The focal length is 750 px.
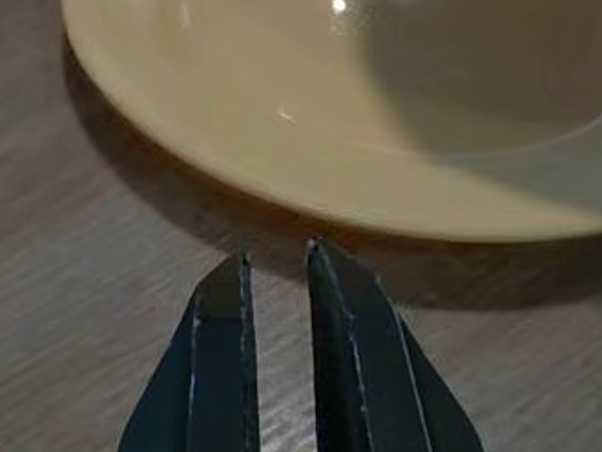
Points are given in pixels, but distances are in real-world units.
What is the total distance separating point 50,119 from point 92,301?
57mm

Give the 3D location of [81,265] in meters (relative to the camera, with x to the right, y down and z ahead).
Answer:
(-0.048, 0.009, 0.158)

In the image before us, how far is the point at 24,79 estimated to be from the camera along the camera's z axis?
192 mm

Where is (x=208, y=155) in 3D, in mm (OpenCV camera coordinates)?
(-20, -15, 158)

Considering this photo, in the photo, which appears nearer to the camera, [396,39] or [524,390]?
[524,390]

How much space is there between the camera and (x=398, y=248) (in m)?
0.166

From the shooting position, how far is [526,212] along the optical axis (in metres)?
0.158

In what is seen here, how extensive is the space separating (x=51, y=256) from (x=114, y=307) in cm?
2.0

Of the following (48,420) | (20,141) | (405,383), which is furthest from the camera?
(20,141)

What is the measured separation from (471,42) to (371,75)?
33 millimetres

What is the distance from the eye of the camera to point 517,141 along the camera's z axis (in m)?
0.188

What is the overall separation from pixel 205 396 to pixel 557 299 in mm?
107

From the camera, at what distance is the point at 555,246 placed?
0.170 m

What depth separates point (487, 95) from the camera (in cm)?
19.8

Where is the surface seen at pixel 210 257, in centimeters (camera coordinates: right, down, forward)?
(-2.0, 0.7, 16.1)

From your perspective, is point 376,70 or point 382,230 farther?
point 376,70

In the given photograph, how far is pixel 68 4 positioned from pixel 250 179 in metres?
0.072

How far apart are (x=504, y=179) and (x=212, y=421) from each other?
0.112 meters

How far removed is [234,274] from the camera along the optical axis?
9.5 centimetres

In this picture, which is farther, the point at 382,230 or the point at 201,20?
the point at 201,20

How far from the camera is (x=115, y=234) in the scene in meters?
0.163

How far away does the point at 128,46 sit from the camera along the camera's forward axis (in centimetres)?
18.0

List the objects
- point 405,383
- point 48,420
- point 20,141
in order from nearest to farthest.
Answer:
1. point 405,383
2. point 48,420
3. point 20,141
